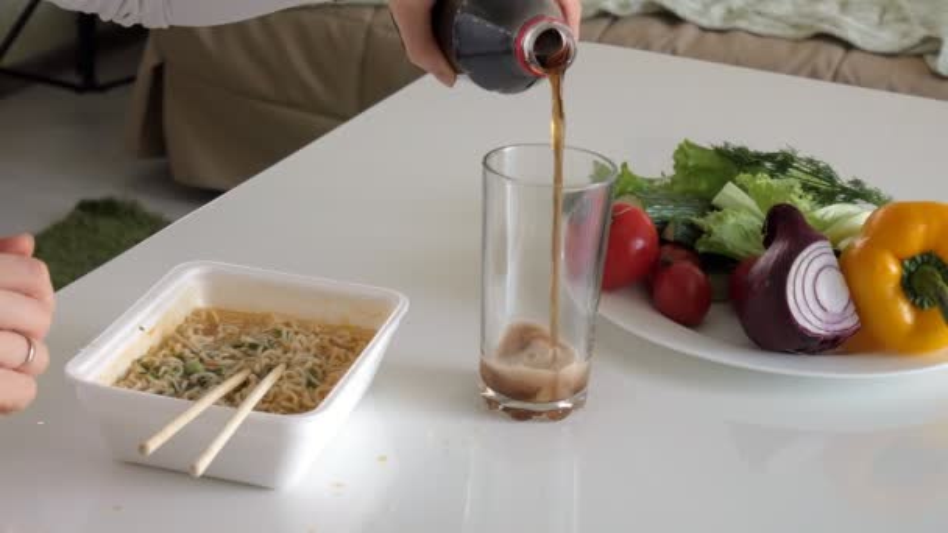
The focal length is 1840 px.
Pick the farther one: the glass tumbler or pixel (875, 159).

pixel (875, 159)

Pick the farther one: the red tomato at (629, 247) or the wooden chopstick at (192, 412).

the red tomato

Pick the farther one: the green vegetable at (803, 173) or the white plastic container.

the green vegetable

